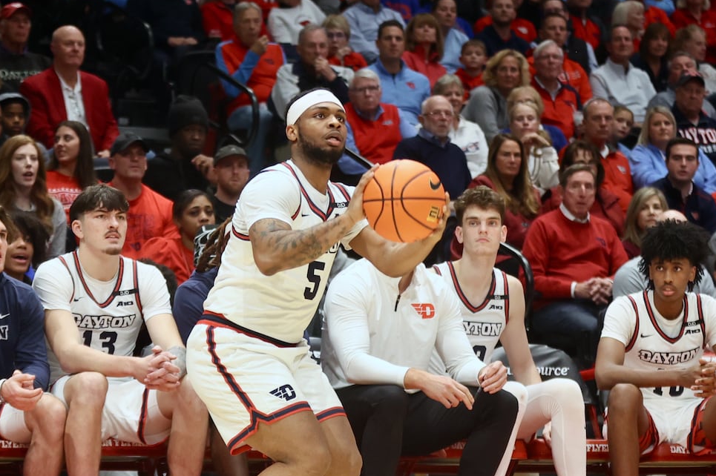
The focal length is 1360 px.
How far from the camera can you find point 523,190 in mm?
10001

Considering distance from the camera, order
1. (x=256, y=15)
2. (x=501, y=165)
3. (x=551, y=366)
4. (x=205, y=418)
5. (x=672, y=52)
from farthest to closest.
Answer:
(x=672, y=52) → (x=256, y=15) → (x=501, y=165) → (x=551, y=366) → (x=205, y=418)

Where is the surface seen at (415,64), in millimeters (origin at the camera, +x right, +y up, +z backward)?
(534, 1607, -12609)

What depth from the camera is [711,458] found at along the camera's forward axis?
7554 mm

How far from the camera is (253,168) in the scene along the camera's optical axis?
10851 millimetres

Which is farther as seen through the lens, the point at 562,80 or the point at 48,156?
the point at 562,80

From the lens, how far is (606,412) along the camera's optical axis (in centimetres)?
736

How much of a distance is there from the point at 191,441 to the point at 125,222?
4.17ft

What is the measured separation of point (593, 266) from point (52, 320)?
13.4 feet

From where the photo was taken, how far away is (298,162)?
5412 mm

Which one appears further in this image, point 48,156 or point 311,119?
point 48,156

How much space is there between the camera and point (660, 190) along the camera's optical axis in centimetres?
1020

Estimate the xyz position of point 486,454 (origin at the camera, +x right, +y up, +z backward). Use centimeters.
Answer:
(64, -108, -676)

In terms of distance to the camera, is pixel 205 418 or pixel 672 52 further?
pixel 672 52

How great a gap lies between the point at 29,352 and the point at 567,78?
304 inches

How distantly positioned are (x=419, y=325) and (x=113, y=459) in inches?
68.6

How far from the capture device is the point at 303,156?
5378 mm

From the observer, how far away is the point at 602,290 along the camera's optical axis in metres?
9.04

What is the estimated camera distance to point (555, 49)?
12.5 m

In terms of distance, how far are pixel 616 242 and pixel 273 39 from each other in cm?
417

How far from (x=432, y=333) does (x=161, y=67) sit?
18.0 feet

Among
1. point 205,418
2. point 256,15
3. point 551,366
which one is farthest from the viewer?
point 256,15

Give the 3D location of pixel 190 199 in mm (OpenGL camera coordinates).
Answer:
(-1072, 244, -8692)
